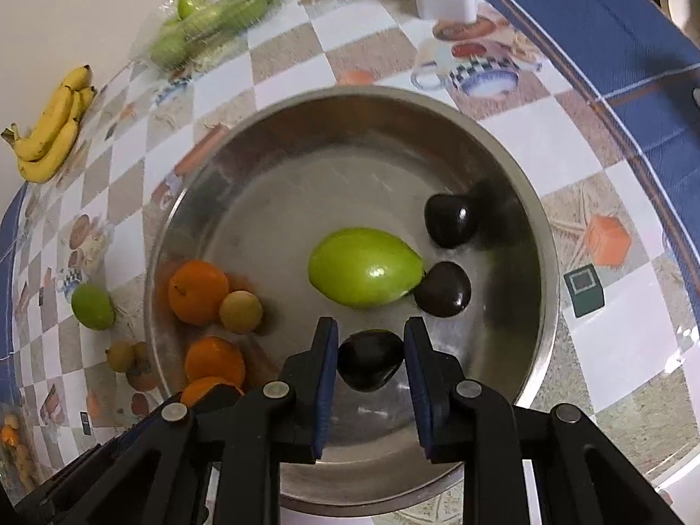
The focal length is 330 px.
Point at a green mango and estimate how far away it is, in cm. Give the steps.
Location: (361, 269)
Opposite edges: (308, 267), (422, 267)
Size in the image = 422 - 308 = 114 px
True size ≈ 5.4 cm
Distance = focal length · true size / size in the image = 330 · 5.4 / 114 = 15.6 cm
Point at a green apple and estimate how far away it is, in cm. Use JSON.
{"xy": [192, 2], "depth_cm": 29.3}
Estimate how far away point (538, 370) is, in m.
0.117
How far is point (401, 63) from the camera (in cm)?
22.0
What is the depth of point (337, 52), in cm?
24.0
